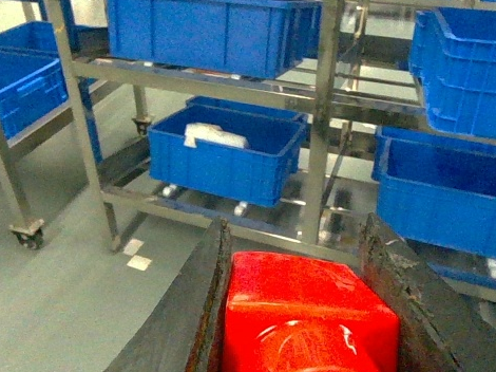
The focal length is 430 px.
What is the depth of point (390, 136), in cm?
136.9
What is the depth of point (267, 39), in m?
0.94
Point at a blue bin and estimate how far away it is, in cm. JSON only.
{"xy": [252, 174], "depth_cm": 120.6}
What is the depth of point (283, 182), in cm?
128.1
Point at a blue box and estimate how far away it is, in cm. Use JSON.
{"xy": [233, 34], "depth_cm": 95.9}
